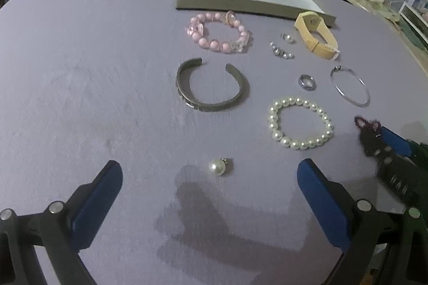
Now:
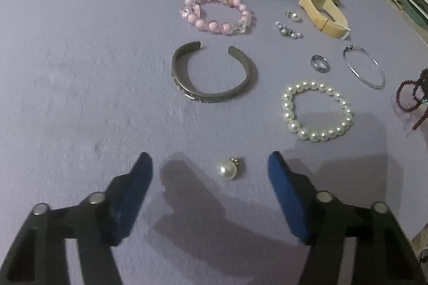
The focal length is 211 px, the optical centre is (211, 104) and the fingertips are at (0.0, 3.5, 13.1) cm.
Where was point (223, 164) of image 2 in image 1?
[214, 162]
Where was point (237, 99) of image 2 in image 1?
[230, 110]
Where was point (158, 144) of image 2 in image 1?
[162, 143]
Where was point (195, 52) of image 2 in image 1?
[197, 67]
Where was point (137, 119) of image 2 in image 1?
[144, 121]
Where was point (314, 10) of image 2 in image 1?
[307, 32]
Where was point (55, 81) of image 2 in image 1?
[71, 82]
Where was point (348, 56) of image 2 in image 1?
[335, 76]
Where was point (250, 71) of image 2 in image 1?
[243, 86]
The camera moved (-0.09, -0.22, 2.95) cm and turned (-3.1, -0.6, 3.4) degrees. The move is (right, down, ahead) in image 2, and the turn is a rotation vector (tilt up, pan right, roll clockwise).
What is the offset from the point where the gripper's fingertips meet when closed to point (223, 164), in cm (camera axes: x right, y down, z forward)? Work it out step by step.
In image 1: (214, 162)
Lens distortion: small
With the camera's turn undone = (214, 162) rotated by (3.1, 0.6, -3.4) degrees = (219, 150)
Shift in y = 150 - 164 = -14 px
Pixels from centre = 150 - 104 = 46 px
Depth = (focal length * move down - pixels from centre * move ahead) / shift = (211 * (-0.22) - 46 * 2.95) / (-14) = (-46.42 - 135.7) / (-14) = -182.12 / (-14) = 13.0 cm
Right of the camera = (x - centre x) * depth / focal length = (223 - 211) * 13.0 / 211 = 0.7 cm
Down from the camera = (y - centre y) * depth / focal length = (164 - 104) * 13.0 / 211 = 3.7 cm
Offset = (right, down, depth) - fingertips = (0.7, 3.7, 13.0) - (0.0, 3.5, 13.1) = (0.7, 0.2, -0.1) cm
Between the fingers? yes
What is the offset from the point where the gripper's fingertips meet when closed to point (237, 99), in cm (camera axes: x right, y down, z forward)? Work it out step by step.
In image 1: (230, 110)
Lens distortion: small
With the camera's turn undone = (230, 110) rotated by (3.1, 0.6, -3.4) degrees = (232, 97)
Shift in x = 232 - 237 = -5 px, too small to triangulate
Depth: about 16.6 cm
Right of the camera = (x - centre x) * depth / focal length = (237 - 211) * 16.6 / 211 = 2.0 cm
Down from the camera = (y - centre y) * depth / focal length = (99 - 104) * 16.6 / 211 = -0.4 cm
Offset = (right, down, depth) - fingertips = (2.0, -0.4, 16.6) - (0.0, 3.5, 13.1) = (2.0, -3.9, 3.5) cm
Between the fingers? no
